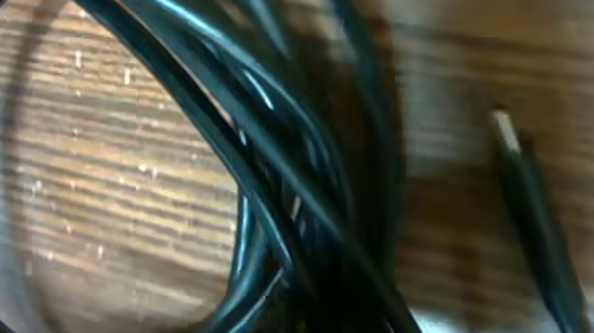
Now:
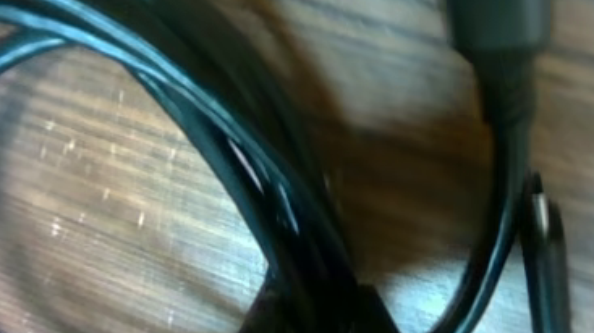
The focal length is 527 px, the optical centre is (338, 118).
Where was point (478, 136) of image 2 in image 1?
[374, 127]
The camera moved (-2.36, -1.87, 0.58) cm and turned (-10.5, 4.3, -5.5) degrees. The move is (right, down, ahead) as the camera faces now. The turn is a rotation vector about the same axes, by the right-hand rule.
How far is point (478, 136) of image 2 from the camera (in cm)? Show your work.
In image 1: (374, 127)
Lens distortion: small
Corrected for the turn = (374, 127) rotated by (10.5, -4.3, 5.5) degrees = (338, 31)
Shift in x = 338 - 478 = -140 px
Pixels from centre = 338 - 338 = 0 px
Depth = (focal length · move right - pixels from centre · move ahead) / shift = (527 · (-2.36) - 0 · 0.58) / (-140) = (-1243.72 - 0) / (-140) = -1243.72 / (-140) = 8.9 cm
